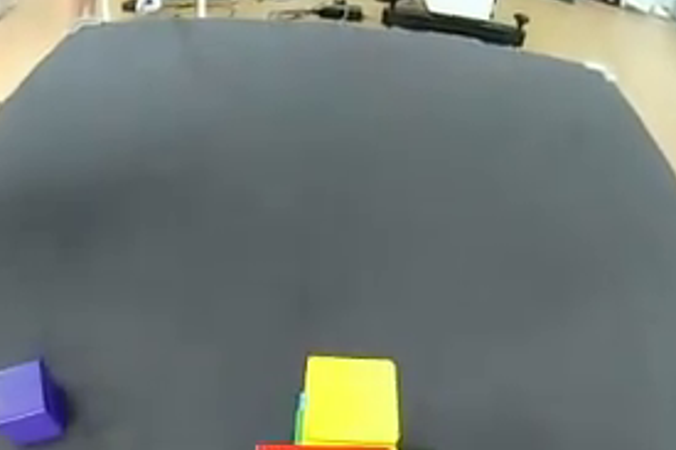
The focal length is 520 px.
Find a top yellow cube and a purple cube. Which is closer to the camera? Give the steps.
Top yellow cube: pixel (350, 392), depth: about 16.8 cm
Purple cube: pixel (25, 399), depth: about 21.3 cm
Depths: 16.8 < 21.3
Answer: top yellow cube
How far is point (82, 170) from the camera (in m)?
0.358
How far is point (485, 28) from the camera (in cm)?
199.9
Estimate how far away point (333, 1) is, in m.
2.530
